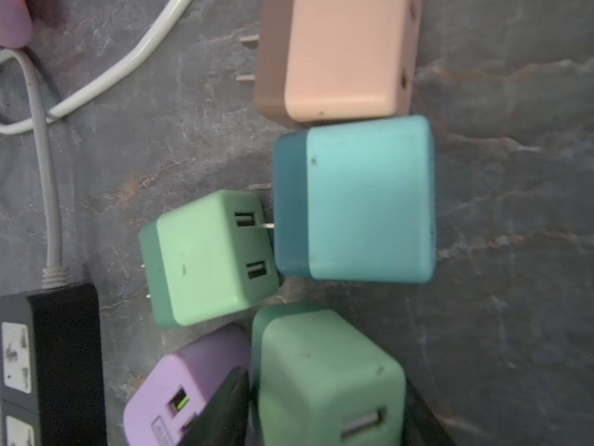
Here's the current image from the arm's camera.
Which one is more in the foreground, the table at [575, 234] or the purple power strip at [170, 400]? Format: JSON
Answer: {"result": "table"}
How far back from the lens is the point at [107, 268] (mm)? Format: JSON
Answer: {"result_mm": 187}
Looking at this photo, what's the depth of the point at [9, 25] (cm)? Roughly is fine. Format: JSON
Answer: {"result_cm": 18}
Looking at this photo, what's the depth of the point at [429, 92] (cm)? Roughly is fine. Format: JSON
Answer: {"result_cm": 9}
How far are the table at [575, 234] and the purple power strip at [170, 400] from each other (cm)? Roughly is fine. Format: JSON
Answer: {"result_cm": 14}
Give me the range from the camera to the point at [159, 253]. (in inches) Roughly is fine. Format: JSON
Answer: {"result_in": 5}
